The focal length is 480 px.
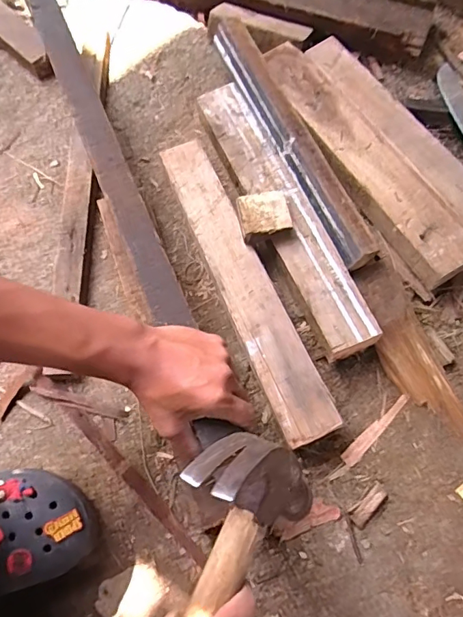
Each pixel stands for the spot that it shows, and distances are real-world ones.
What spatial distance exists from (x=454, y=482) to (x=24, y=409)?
1.562 ft

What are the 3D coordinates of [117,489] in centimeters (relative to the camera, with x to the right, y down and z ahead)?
(-12.0, 18.9, 50.0)

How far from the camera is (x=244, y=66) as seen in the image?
644 mm

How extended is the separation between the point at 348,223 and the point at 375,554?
355mm

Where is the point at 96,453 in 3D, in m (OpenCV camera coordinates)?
(-0.145, 0.157, 0.515)

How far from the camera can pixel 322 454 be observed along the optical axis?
531 millimetres

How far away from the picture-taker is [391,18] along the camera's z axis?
2.268 feet

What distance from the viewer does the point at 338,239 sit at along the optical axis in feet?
1.832

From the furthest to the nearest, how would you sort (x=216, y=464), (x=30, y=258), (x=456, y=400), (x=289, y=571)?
(x=30, y=258)
(x=456, y=400)
(x=289, y=571)
(x=216, y=464)

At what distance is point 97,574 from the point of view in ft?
1.556

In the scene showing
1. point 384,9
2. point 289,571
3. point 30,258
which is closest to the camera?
point 289,571

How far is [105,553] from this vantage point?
481mm

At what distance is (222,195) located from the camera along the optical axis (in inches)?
23.05

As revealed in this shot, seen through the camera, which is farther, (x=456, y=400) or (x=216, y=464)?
(x=456, y=400)

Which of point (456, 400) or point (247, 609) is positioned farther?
point (456, 400)

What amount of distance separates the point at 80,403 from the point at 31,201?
282 mm

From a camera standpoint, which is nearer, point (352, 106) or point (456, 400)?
point (456, 400)

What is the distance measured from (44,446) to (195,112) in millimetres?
483

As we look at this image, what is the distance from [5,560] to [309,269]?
41.0 centimetres

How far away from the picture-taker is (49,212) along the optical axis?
2.035ft

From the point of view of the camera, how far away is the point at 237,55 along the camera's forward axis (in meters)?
0.651

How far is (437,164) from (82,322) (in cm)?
47.4

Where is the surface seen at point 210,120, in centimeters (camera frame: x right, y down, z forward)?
(-2.7, -24.8, 62.9)
